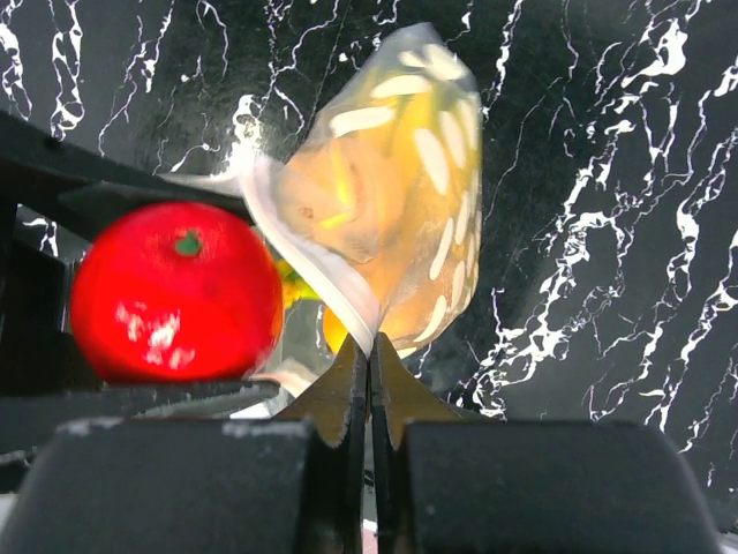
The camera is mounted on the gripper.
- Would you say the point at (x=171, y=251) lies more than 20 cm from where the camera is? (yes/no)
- No
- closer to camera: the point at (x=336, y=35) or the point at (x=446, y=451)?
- The point at (x=446, y=451)
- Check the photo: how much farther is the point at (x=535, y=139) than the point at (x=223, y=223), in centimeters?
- ~20.4 cm
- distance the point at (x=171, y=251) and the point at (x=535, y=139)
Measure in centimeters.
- ~31.9 cm
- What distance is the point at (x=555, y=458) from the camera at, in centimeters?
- ~3.3 cm
